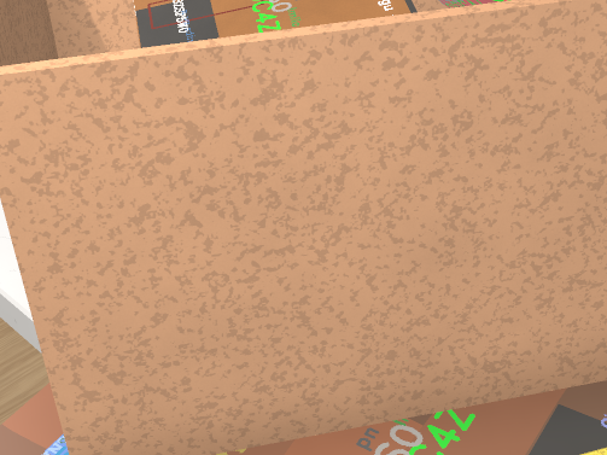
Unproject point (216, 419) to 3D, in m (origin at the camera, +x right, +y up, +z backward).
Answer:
(-0.042, -0.092, -0.484)

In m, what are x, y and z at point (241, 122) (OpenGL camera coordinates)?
(-0.024, 0.041, -0.390)

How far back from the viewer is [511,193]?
1.439ft

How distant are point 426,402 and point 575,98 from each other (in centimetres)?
17.7

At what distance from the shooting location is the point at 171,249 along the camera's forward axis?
0.419 metres

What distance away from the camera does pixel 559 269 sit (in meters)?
0.472

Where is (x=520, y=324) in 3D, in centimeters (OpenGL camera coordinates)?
(10.6, -4.7, -48.8)

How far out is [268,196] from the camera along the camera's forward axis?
413mm

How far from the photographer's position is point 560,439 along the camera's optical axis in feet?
1.624

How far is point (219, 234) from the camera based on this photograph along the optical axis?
1.378 feet

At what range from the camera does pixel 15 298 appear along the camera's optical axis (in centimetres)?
60.1

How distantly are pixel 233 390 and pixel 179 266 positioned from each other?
0.081m

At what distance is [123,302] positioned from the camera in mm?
431

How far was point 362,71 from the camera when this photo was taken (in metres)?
0.388
